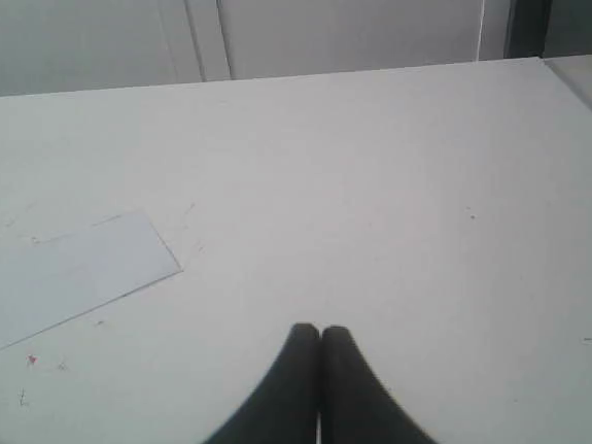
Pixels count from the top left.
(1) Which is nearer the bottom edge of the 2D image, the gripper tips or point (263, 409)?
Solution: point (263, 409)
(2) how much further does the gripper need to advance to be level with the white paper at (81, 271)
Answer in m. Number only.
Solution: 0.275
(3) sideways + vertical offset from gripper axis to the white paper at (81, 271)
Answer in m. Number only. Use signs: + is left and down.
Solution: [+0.189, +0.107]
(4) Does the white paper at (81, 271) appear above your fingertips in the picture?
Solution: yes
